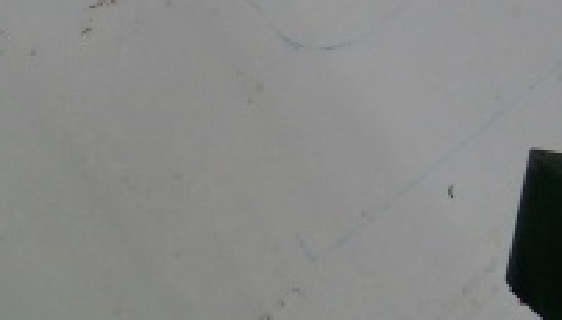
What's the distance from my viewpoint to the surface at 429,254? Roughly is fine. About 30 centimetres
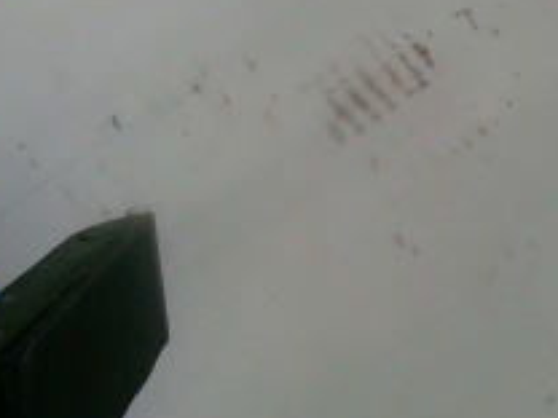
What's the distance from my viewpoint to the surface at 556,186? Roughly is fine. About 31 centimetres
